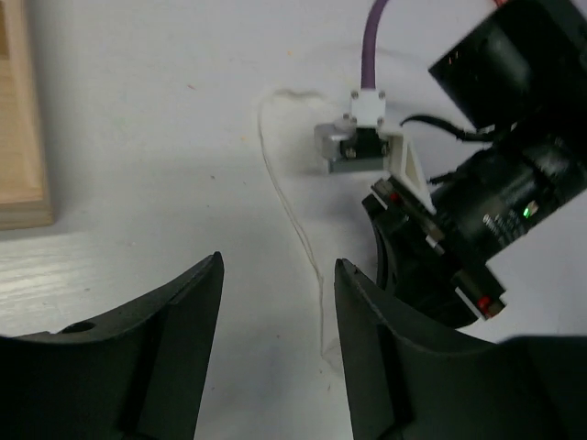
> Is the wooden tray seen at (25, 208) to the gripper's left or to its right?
Left
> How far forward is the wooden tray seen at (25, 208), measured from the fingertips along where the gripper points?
Around 35 millimetres
